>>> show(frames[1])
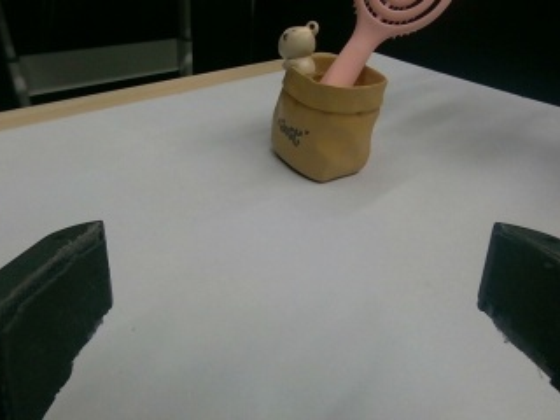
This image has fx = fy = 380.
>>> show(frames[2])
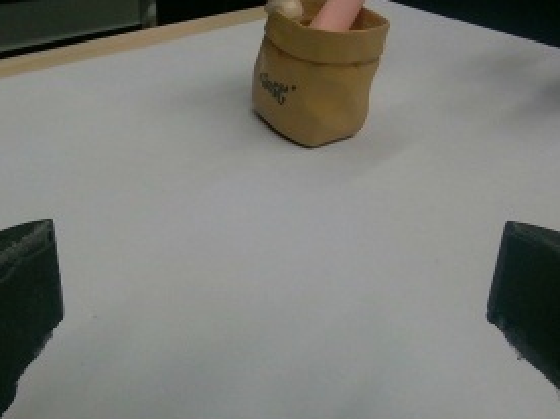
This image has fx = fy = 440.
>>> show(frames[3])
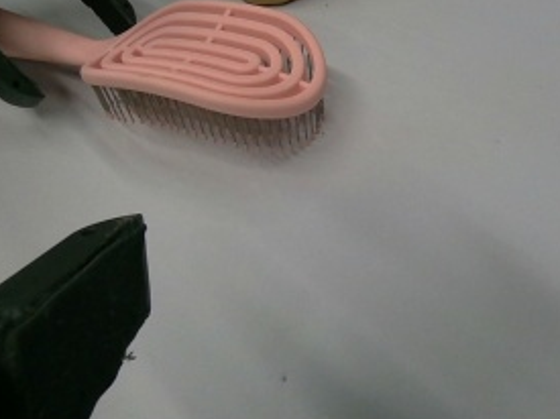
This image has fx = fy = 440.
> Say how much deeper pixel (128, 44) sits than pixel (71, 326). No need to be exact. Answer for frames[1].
Roughly 1567 millimeters
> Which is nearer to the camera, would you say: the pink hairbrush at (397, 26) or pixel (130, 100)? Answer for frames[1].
The pink hairbrush at (397, 26)
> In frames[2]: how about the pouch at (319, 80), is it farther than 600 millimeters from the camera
No
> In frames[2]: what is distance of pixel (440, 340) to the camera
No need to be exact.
Roughly 193 millimeters
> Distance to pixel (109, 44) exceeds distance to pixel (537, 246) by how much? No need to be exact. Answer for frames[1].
Roughly 1506 millimeters
